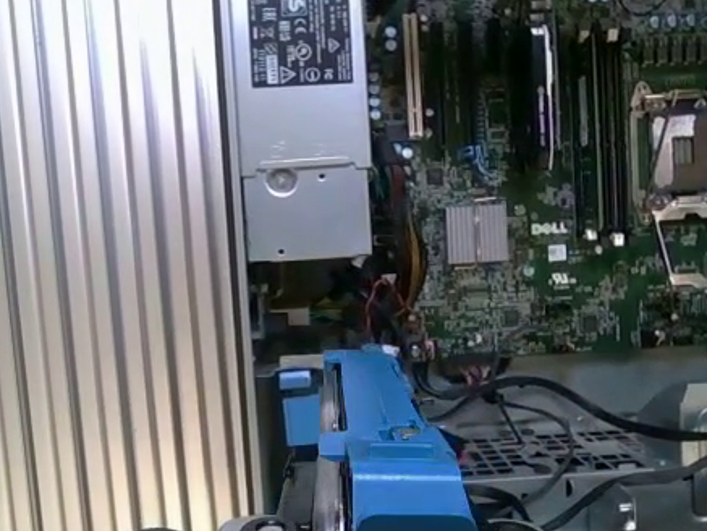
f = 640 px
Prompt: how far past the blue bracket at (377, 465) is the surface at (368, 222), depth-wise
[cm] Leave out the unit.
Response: 21.8

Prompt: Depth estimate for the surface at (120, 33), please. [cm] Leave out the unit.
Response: 47.6

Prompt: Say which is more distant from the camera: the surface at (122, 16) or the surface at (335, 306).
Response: surface at (122, 16)

